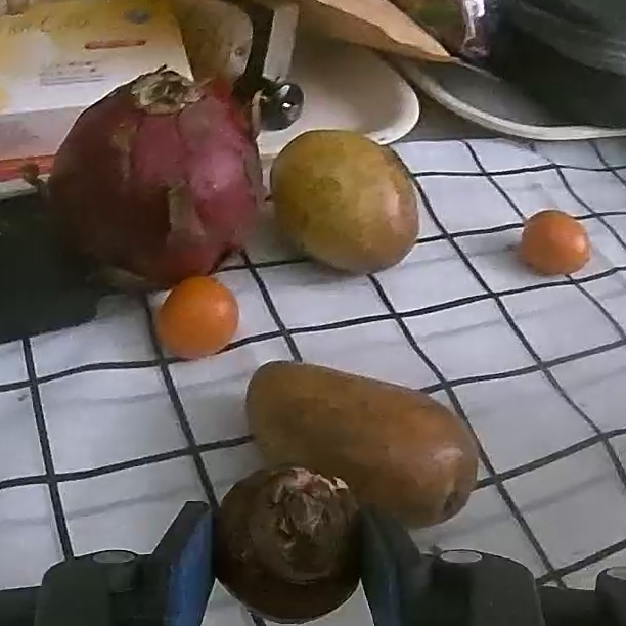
To keep the red dragon fruit @ (x=159, y=179) from colliding with the brown oblong fruit @ (x=363, y=440), which sideways direction in the image should it not be moved, left or right?
A) right
B) left
A)
Putting the dark brown round fruit @ (x=292, y=537) into the spot the red dragon fruit @ (x=159, y=179) currently occupies means moving it which way in the image, left or right?
A) right
B) left
B)
If the yellow-green mango @ (x=345, y=202) and the dark brown round fruit @ (x=292, y=537) were towed in a line straight toward the camera, would the dark brown round fruit @ (x=292, y=537) be in front?
A) no
B) yes
B)
Suppose the grey zip case @ (x=624, y=46) gets bumped rightward in the photo. Does that move it toward the centre?
A) yes
B) no
B)
Leaving out the nearer of the dark brown round fruit @ (x=292, y=537) and the red dragon fruit @ (x=159, y=179) to the camera, is the dark brown round fruit @ (x=292, y=537) the one left?
A) yes
B) no
B)
